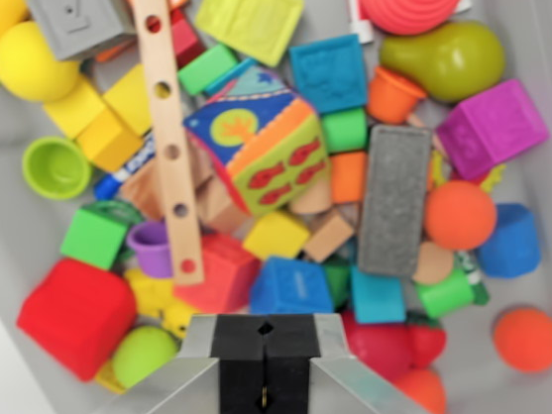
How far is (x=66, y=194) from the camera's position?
0.445m

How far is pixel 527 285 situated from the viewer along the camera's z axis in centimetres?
51.1

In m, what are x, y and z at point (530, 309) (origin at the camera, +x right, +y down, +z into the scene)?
(0.251, 0.101, 0.497)

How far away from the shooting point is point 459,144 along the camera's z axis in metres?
0.420

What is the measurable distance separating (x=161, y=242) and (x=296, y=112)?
7.84 inches

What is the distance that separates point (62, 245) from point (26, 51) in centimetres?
17.0

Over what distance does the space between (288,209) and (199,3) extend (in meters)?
0.197

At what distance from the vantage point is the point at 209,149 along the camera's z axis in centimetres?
35.6

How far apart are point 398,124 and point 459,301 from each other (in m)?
0.180

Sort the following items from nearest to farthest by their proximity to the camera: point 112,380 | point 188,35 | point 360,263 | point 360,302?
point 188,35
point 360,263
point 360,302
point 112,380

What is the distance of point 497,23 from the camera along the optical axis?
1.367 feet

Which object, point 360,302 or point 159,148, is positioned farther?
point 360,302

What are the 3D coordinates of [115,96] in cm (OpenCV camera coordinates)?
(-13.7, -9.4, 43.1)

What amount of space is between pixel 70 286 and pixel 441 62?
1.210ft

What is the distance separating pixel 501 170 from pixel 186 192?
0.290m

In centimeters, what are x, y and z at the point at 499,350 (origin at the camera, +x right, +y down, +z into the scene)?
(22.1, 14.1, 49.8)

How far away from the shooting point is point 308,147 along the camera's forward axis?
1.207 feet

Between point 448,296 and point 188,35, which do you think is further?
point 448,296

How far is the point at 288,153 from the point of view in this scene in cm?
36.0

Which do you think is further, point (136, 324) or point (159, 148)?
point (136, 324)

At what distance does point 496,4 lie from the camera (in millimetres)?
409

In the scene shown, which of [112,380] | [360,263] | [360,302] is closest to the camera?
[360,263]

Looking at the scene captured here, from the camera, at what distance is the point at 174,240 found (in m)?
0.432
